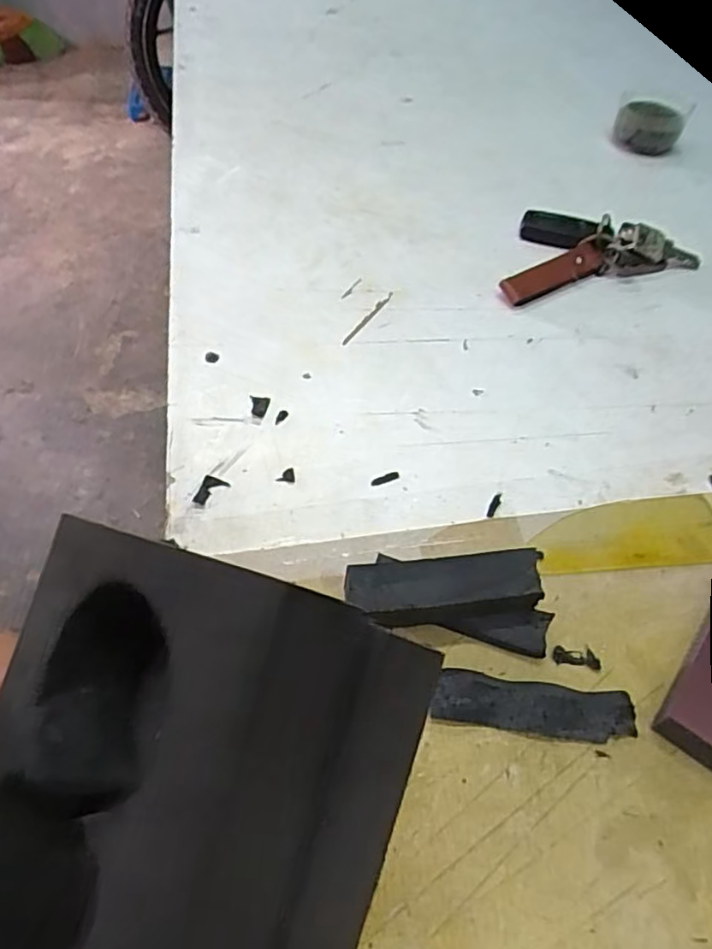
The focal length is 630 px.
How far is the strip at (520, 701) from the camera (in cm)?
26.1
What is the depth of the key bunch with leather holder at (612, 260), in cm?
45.8
